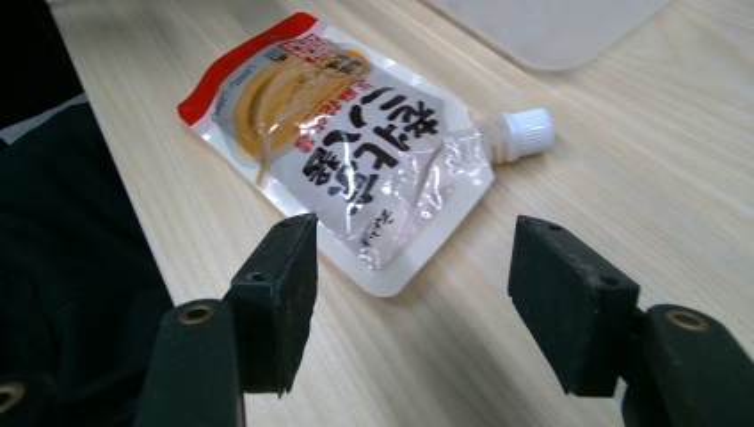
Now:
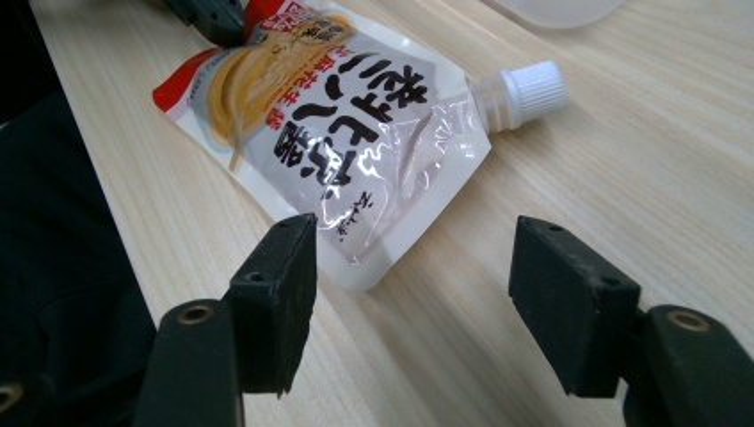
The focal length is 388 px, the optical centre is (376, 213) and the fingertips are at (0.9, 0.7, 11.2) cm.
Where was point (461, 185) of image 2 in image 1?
[469, 208]
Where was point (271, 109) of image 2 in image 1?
[300, 133]
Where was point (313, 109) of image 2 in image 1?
[339, 135]
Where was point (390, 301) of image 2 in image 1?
[409, 309]
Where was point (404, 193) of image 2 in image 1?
[420, 212]
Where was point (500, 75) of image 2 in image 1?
[502, 117]
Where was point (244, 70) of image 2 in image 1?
[271, 94]
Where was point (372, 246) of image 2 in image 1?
[393, 258]
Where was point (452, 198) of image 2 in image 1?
[462, 219]
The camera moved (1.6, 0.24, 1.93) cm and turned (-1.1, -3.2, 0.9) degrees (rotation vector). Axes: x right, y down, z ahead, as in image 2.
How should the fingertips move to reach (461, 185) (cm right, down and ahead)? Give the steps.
Same point in image 1: (469, 208)
Lens distortion: small
Corrected for the turn = (469, 208) rotated by (1.1, 3.2, -0.9) degrees = (492, 199)
Disparity in x = 492 - 461 = 31 px
Pixels from centre = 492 - 376 = 116 px
Depth = (focal length * move right - pixels from centre * move ahead) / disparity = (388 * 1.6 - 116 * 1.93) / 31 = (620.8 - 223.88) / 31 = 396.92 / 31 = 12.8 cm
Right of the camera = (x - centre x) * depth / focal length = (461 - 376) * 12.8 / 388 = 2.8 cm
Down from the camera = (y - centre y) * depth / focal length = (185 - 213) * 12.8 / 388 = -0.9 cm
Offset = (right, down, depth) - fingertips = (2.8, -0.9, 12.8) - (0.9, 0.7, 11.2) = (1.9, -1.6, 1.6) cm
Between the fingers? no
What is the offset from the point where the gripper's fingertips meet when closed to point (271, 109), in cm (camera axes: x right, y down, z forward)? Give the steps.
Same point in image 1: (300, 133)
Lens distortion: small
Corrected for the turn = (300, 133) rotated by (1.1, 3.2, -0.9) degrees = (321, 127)
Disparity in x = 321 - 271 = 50 px
Pixels from centre = 321 - 376 = -55 px
Depth = (focal length * move right - pixels from centre * move ahead) / disparity = (388 * 1.6 - (-55) * 1.93) / 50 = (620.8 - (-106.15)) / 50 = 726.95 / 50 = 14.5 cm
Right of the camera = (x - centre x) * depth / focal length = (271 - 376) * 14.5 / 388 = -3.9 cm
Down from the camera = (y - centre y) * depth / focal length = (109 - 213) * 14.5 / 388 = -3.9 cm
Offset = (right, down, depth) - fingertips = (-3.9, -3.9, 14.5) - (0.9, 0.7, 11.2) = (-4.8, -4.6, 3.3) cm
Between the fingers? no
